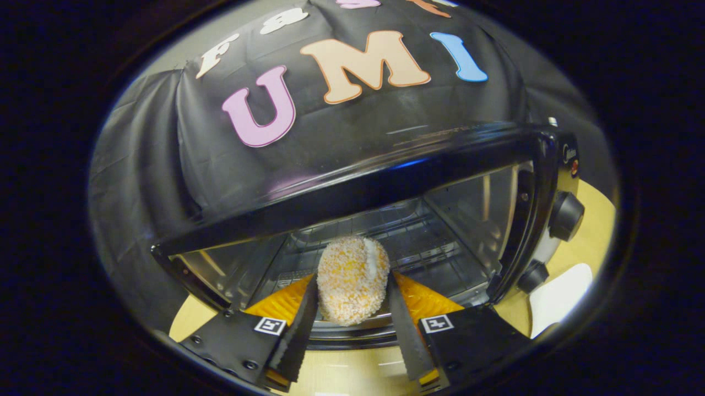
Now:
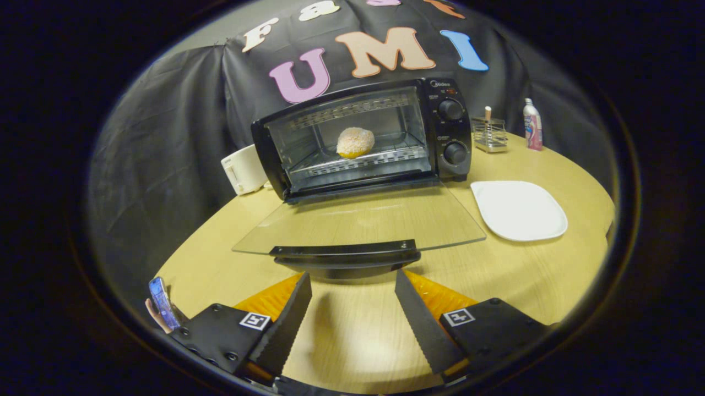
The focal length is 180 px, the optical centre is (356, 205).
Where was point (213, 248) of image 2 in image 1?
out of view
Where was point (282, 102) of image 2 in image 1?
[240, 145]
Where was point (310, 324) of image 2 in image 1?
out of view
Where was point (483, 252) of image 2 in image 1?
out of view
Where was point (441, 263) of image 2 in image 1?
out of view
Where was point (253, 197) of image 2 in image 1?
hidden
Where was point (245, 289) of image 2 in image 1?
out of view
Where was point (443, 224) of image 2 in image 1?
out of view
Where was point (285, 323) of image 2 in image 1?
on the gripper
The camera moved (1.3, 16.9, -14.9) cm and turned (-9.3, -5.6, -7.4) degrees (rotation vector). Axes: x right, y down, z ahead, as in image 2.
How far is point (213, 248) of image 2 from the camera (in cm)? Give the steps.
In image 1: out of view, so can't triangulate
Depth ~ 27.2 cm
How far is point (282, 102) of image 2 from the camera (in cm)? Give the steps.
In image 1: (240, 145)
Lens distortion: too large to triangulate
Depth ~ 63.7 cm
